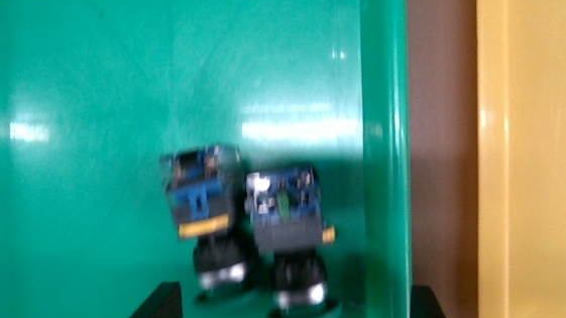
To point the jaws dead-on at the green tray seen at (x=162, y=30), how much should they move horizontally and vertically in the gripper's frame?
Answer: 8.0 cm to the left, then 12.1 cm up
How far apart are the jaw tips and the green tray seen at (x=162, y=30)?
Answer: roughly 16.1 cm
